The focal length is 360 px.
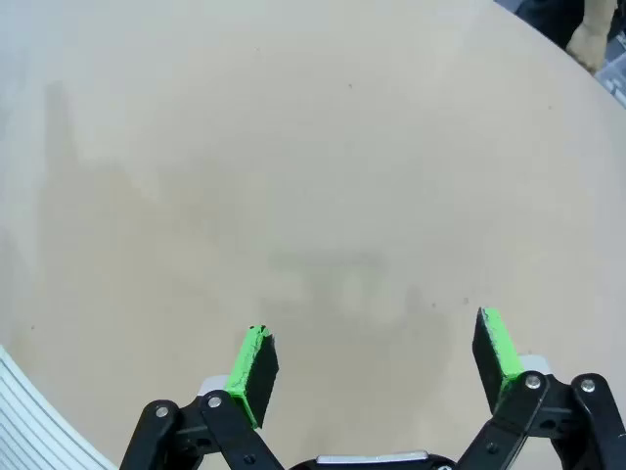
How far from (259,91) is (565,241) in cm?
30.8

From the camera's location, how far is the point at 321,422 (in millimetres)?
247

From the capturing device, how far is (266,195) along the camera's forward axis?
0.28 m

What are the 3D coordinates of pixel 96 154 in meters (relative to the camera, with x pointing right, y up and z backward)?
(-0.202, 0.087, -0.292)

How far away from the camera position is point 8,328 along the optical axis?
26.1 cm

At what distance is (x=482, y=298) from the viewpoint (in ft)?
0.85

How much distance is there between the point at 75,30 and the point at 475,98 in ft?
1.57

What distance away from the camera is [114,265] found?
0.27 meters

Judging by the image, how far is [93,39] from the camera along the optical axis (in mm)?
323

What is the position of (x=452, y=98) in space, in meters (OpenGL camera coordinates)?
(0.132, 0.135, -0.290)

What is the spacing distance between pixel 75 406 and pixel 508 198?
422mm

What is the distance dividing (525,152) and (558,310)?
146 mm

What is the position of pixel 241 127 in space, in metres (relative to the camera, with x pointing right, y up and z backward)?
(-0.057, 0.100, -0.289)

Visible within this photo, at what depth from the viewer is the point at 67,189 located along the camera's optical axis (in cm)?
28.7

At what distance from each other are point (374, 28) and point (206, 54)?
16.7 cm

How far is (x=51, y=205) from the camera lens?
0.28 metres

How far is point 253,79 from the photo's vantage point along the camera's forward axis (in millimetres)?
297

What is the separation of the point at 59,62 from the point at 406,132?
41.3cm
